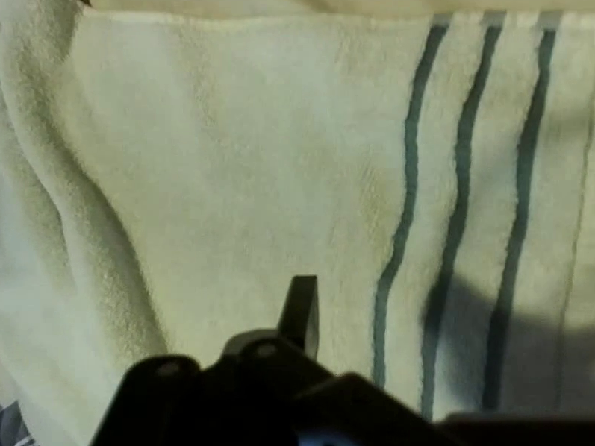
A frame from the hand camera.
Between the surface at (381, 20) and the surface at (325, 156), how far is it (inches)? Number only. 2.7
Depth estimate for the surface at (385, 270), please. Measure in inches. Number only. 9.2
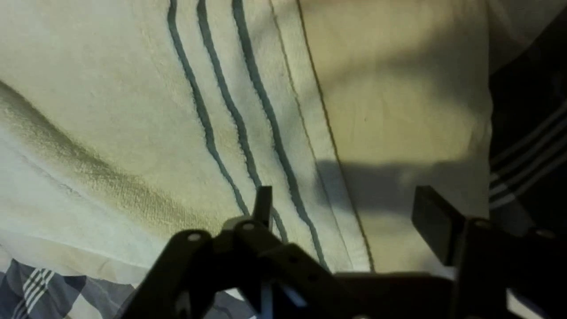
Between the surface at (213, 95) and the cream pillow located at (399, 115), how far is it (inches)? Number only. 5.1
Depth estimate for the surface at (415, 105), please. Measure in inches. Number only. 8.3
